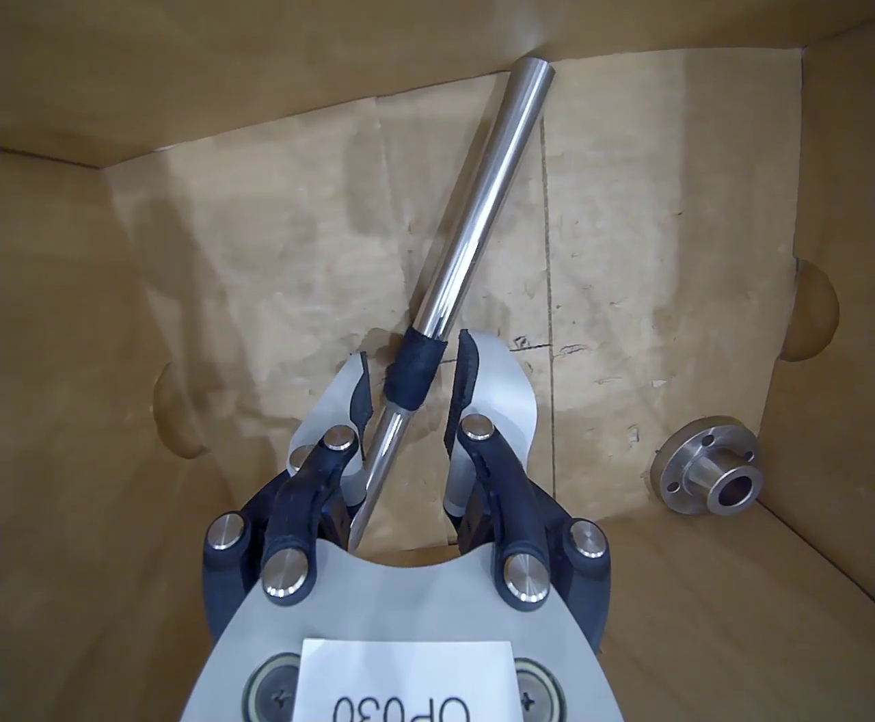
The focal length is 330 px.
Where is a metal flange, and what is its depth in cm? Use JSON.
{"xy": [710, 474], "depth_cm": 14.5}
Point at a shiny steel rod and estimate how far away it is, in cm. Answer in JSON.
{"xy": [478, 204], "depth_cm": 12.0}
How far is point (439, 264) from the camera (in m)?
0.129
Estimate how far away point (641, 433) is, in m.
0.160
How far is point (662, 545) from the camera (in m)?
0.151
